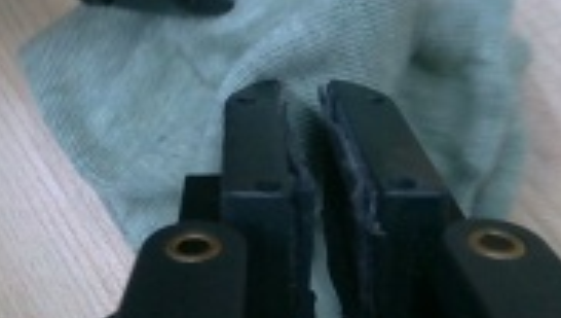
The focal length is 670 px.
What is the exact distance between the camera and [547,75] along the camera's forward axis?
129mm

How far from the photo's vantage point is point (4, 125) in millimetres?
147

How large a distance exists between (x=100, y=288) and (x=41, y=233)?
0.059 ft

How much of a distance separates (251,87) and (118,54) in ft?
0.119

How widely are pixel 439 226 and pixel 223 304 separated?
24 millimetres

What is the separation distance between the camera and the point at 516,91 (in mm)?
128

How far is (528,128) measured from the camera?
0.128 meters

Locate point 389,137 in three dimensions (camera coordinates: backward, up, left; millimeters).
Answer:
(-76, 3, -12)

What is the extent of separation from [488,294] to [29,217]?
0.111 metres

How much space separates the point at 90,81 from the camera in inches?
4.55

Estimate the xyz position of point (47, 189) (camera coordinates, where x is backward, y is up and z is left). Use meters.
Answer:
(-0.143, -0.006, 0.050)

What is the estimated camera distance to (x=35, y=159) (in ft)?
0.475

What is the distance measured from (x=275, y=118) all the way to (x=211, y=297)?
1.22 inches

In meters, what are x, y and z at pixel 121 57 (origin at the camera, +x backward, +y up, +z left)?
(-0.115, 0.018, 0.028)

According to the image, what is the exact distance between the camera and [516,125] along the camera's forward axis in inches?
5.07

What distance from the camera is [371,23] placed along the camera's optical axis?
0.090 m

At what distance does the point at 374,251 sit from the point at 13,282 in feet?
0.328

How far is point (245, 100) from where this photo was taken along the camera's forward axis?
8.7 centimetres
